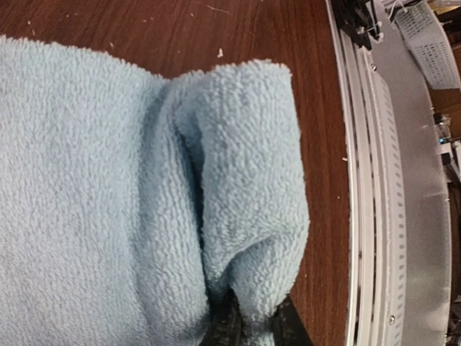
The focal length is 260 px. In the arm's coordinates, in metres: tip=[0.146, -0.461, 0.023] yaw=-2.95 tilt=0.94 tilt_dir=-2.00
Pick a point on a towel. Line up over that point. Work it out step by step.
Towel: at (151, 190)
Going straight down, the gripper lands at: (233, 296)
Offset right in the image ≈ -0.043 m
Offset up in the image ≈ 0.040 m
Image right, in the arm's axes = (cos(yaw), sin(yaw)) = (cos(-2.95), sin(-2.95)) = (-0.982, -0.190)
Image up, in the arm's axes = (-sin(yaw), cos(yaw)) = (0.190, -0.982)
Move = offset right * image right + offset up * image up = -0.043 * (-0.982, -0.190) + 0.040 * (0.190, -0.982) = (0.050, -0.031) m
Target = tip + move = (0.146, -0.461) + (0.050, -0.031) = (0.196, -0.492) m
Distance to move = sqrt(0.050^2 + (-0.031)^2) = 0.059 m
Lined up before the move (within 0.02 m)? 0.059 >= 0.02, so no
